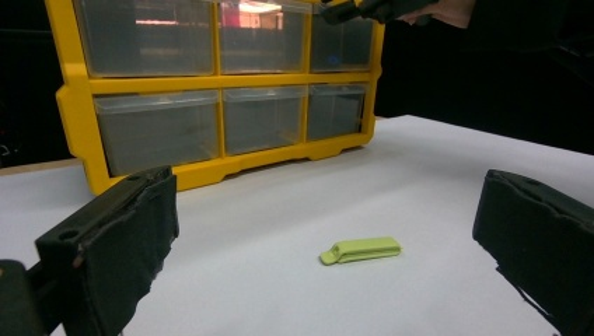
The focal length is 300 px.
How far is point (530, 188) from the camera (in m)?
0.077
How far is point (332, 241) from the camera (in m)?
0.256
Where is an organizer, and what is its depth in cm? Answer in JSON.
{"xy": [224, 83], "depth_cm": 32.8}
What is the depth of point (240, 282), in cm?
20.8
